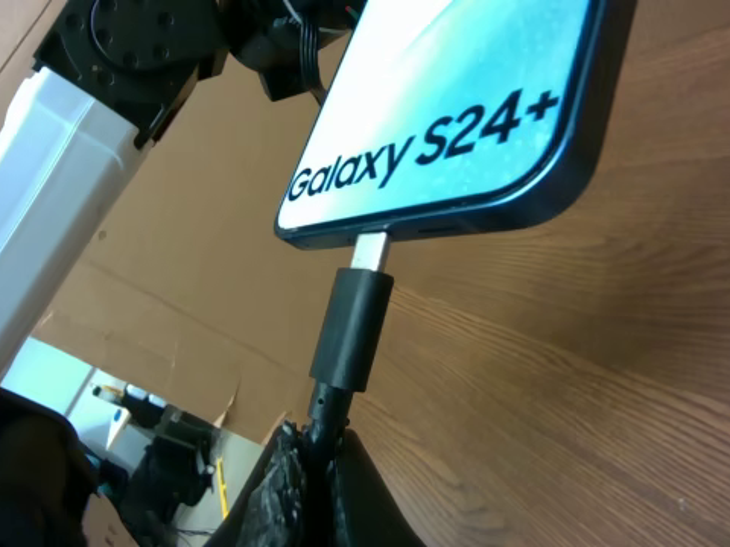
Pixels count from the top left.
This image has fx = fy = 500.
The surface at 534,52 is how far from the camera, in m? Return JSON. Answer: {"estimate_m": 0.07}
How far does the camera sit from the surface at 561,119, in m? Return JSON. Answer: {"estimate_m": 0.06}
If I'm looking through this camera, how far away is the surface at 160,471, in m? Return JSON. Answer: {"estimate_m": 3.24}
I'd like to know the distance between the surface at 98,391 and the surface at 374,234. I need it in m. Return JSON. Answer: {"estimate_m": 3.70}
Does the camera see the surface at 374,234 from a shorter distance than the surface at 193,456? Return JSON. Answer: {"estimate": true}
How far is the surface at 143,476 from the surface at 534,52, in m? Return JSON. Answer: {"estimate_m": 3.77}
